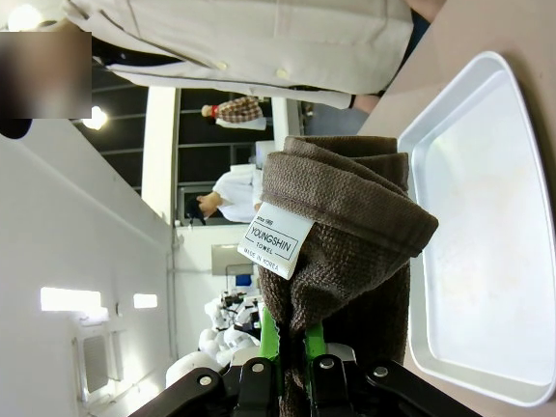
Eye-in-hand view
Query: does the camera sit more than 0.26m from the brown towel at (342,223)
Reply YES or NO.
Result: NO
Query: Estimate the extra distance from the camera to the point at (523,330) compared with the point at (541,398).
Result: 0.064m
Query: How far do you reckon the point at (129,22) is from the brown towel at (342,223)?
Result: 0.615m
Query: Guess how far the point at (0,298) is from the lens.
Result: 1.574m
